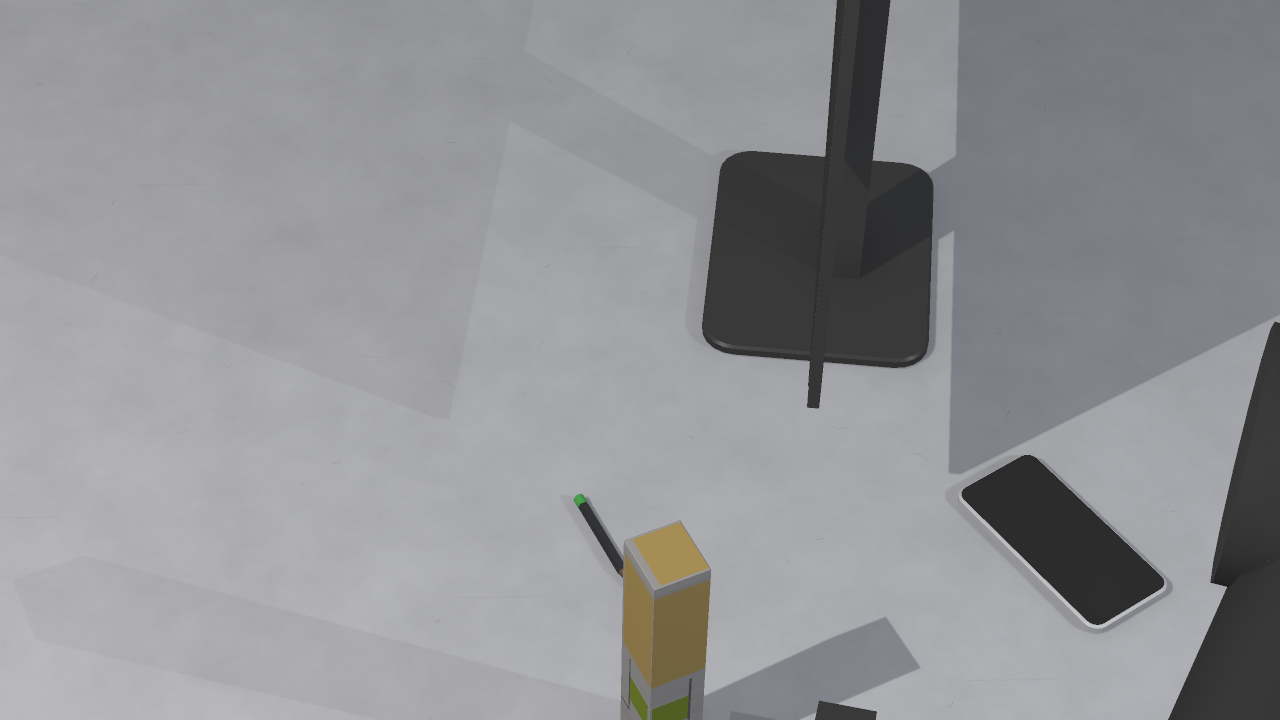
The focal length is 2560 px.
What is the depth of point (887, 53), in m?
2.15
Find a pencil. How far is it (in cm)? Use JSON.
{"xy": [599, 533], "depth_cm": 177.8}
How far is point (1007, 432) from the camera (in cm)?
185.9
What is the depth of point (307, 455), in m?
1.83
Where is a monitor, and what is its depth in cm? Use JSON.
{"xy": [786, 228], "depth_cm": 198.7}
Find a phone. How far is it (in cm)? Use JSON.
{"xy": [1062, 543], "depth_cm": 177.8}
